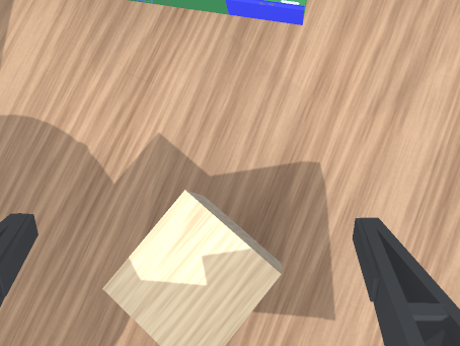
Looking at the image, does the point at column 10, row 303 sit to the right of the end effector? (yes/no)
No.
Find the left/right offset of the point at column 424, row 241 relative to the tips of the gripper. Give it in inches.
2.5 in right to line up with the point at column 424, row 241.
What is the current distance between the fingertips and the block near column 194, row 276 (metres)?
Approximately 0.012 m.
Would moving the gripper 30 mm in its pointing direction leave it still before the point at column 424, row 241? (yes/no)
No.
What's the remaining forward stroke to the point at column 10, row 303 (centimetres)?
0.9 cm more.
